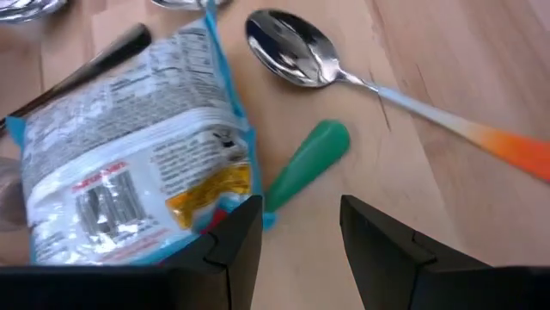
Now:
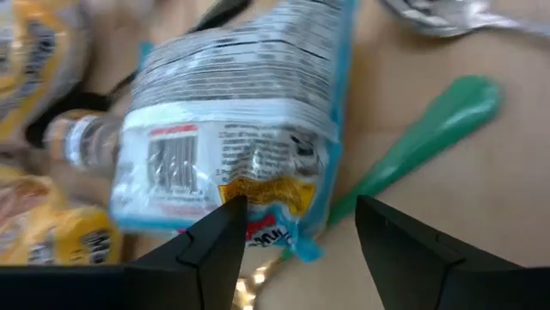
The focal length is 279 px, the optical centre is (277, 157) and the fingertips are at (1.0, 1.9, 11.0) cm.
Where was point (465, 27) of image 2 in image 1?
[323, 80]
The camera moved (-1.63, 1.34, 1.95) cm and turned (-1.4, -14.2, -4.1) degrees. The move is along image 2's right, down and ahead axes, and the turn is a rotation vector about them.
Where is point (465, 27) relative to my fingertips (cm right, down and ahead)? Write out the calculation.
Match in image 1: (323, 80)
Lens distortion: small
With the camera's turn undone = (323, 80) rotated by (1.4, 14.2, 4.1) degrees = (406, 73)
Parallax in x = 406 - 465 = -59 px
Pixels from centre = 406 - 277 = 129 px
Depth = (focal length * move right - pixels from centre * move ahead) / parallax = (279 * (-1.63) - 129 * 1.95) / (-59) = (-454.77 - 251.55) / (-59) = -706.32 / (-59) = 12.0 cm
Right of the camera ≈ 8.2 cm
Down from the camera ≈ -5.7 cm
From the fingertips = (right, down, depth) - fingertips = (8.2, -5.7, 12.0) - (1.0, 1.9, 11.0) = (7.2, -7.6, 1.0) cm
Between the fingers? no
